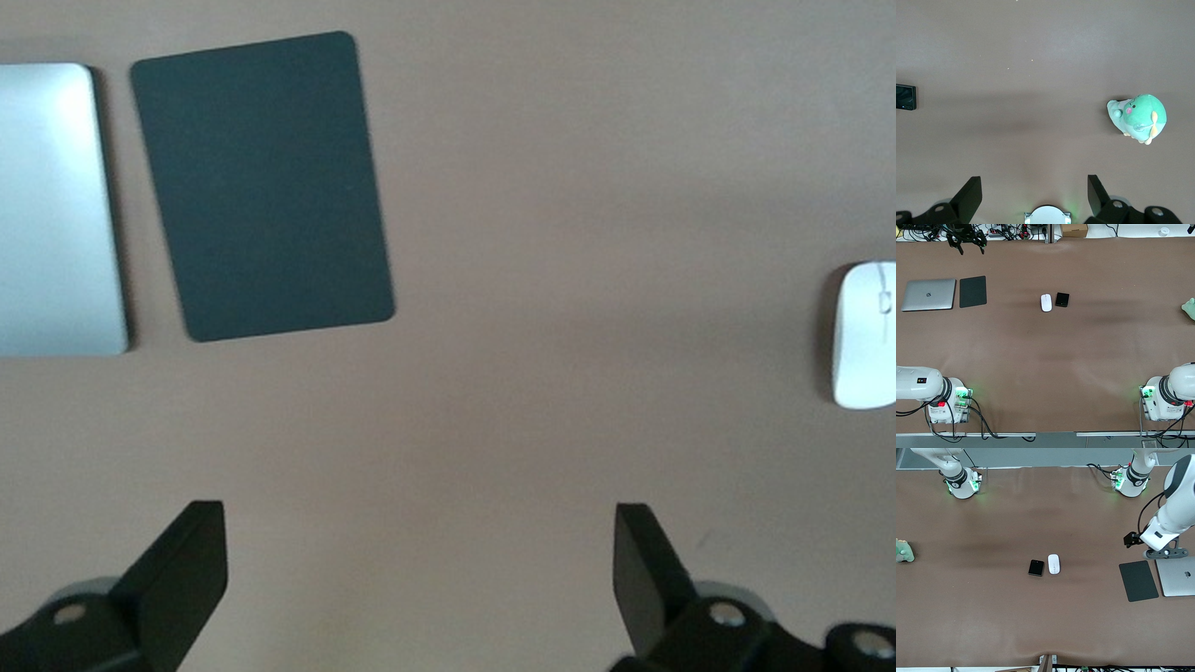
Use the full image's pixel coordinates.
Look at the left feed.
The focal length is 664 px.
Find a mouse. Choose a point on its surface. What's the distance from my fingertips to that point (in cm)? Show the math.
Where the fingertips would meet: at (419, 539), depth ≈ 16.4 cm
Mouse: at (878, 333), depth ≈ 47.1 cm
Ahead = object depth - fingertip depth = 47.1 - 16.4 = 30.7 cm
Right of the fingertips ≈ 31.0 cm
Down from the fingertips ≈ -3.0 cm
Straight-line distance = √(ahead² + right² + down²) = √(30.7² + 31.0² + (-3.0)²) = 43.7 cm
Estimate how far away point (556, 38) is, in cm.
45.3
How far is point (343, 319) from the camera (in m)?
0.498
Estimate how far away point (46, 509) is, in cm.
53.8
